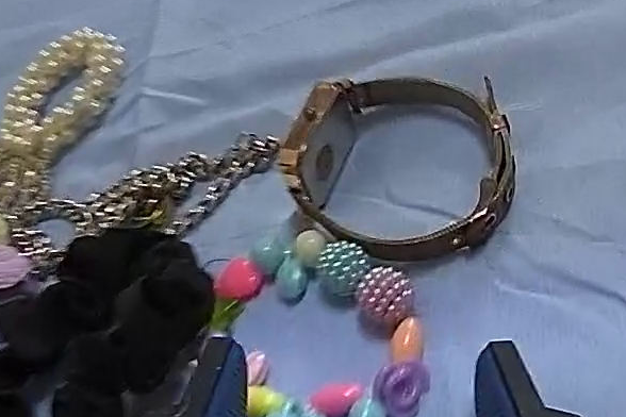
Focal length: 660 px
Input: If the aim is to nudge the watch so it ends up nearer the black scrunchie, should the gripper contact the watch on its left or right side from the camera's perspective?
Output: right
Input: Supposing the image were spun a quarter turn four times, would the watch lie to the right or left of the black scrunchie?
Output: right
